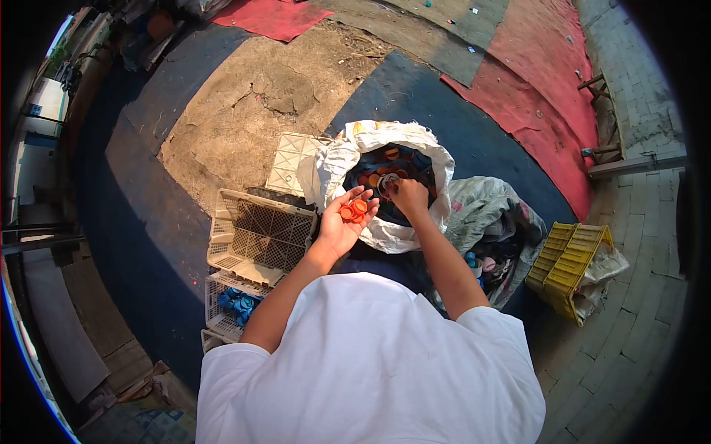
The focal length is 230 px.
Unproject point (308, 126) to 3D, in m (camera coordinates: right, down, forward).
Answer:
(-0.266, -0.658, 1.436)

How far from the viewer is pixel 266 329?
14.55 inches

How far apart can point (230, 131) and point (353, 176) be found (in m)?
1.368

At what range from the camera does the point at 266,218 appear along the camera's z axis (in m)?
1.034

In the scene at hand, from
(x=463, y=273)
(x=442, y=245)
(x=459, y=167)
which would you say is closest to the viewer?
(x=463, y=273)

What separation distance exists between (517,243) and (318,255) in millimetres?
831

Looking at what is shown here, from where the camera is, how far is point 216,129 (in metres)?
1.448

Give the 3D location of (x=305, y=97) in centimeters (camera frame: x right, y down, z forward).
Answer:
(-30.7, -90.3, 142.6)

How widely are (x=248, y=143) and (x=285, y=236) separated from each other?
885mm

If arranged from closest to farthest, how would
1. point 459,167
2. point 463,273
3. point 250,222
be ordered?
1. point 463,273
2. point 250,222
3. point 459,167

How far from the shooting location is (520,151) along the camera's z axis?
55.07 inches

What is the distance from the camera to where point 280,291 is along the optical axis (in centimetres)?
42.3

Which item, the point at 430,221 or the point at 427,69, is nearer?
the point at 430,221

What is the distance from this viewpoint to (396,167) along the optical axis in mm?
656

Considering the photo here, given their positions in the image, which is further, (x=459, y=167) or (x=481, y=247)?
(x=459, y=167)

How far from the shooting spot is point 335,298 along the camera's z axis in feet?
1.097

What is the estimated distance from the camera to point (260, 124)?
148.0cm

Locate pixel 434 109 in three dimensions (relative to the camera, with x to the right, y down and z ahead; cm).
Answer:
(62.9, -83.5, 142.4)

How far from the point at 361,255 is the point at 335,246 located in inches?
7.67

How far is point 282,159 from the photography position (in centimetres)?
114.4

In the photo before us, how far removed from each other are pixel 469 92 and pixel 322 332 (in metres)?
1.951

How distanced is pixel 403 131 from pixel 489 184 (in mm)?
442
